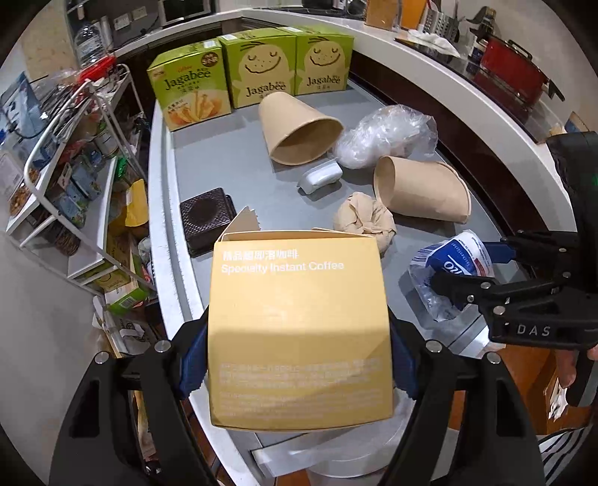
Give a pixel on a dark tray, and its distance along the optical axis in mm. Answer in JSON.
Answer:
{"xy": [205, 220], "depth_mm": 188}

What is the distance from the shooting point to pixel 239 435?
0.125 m

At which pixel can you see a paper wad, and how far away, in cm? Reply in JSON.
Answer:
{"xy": [364, 220], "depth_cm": 19.1}

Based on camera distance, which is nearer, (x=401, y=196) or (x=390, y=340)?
(x=390, y=340)

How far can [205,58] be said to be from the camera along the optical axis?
0.208 m

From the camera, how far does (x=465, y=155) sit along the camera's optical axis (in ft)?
0.740

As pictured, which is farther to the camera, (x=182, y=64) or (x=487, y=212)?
(x=487, y=212)

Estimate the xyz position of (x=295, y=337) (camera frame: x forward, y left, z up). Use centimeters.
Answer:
(8.3, 0.0, -3.6)

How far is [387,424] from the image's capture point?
0.126m

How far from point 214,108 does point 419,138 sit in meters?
0.280

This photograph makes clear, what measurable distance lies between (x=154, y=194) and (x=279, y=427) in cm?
23.6

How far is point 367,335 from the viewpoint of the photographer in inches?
3.28

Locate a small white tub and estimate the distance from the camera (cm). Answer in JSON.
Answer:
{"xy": [321, 175], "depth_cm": 20.7}

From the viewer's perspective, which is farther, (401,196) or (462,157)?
(462,157)

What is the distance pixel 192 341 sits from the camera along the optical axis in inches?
2.96

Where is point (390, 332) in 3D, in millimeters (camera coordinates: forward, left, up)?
(85, -39, -37)

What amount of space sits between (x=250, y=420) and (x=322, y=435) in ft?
0.338

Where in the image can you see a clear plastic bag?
(388, 136)

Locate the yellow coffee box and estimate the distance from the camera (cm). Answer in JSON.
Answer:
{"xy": [299, 321], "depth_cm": 8.5}

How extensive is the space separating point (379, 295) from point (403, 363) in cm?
3.0

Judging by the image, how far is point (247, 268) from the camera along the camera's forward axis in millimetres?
92

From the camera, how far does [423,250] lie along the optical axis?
0.518 ft
